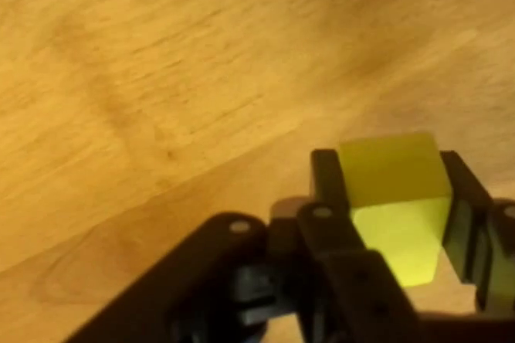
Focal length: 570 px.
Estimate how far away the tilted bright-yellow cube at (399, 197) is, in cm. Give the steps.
True size ≈ 4.3 cm
Opposite edges: (387, 135), (417, 285)
Size in pixels = √((417 - 387)² + (285 - 135)²) = 153 px
Depth = focal length × true size / size in pixels = 570 × 4.3 / 153 = 16.0 cm
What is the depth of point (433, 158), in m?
0.156
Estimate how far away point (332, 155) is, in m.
0.160
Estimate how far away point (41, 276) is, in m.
0.274
